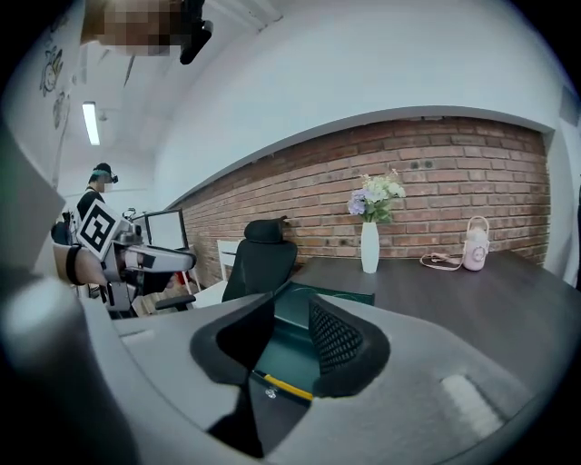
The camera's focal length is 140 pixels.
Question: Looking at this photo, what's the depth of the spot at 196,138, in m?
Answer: Around 1.064 metres

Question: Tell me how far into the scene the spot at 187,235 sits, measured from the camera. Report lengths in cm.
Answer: Around 173.0 centimetres

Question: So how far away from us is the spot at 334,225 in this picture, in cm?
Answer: Around 71.0 centimetres

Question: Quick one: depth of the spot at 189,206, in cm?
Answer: Around 156.8 centimetres

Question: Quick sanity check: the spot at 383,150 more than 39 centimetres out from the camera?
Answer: Yes

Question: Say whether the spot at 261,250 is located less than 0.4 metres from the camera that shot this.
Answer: No

